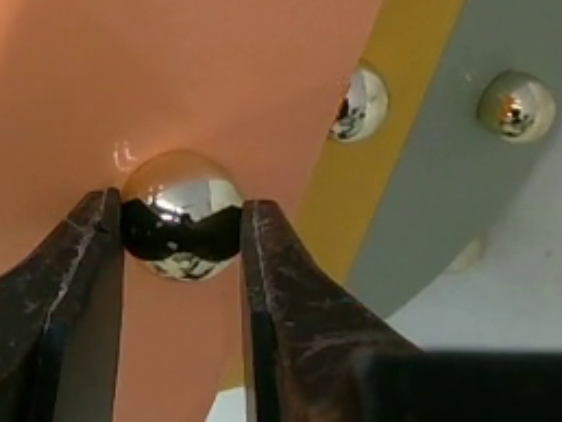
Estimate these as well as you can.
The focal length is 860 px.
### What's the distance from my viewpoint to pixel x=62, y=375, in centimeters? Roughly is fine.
approximately 9 cm

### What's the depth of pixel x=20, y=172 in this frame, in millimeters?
approximately 136 mm

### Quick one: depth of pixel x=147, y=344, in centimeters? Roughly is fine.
approximately 17 cm

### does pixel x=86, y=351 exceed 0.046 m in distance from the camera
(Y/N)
Y

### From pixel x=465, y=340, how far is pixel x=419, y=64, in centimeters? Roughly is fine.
approximately 16 cm

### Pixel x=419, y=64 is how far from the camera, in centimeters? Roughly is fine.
approximately 24 cm

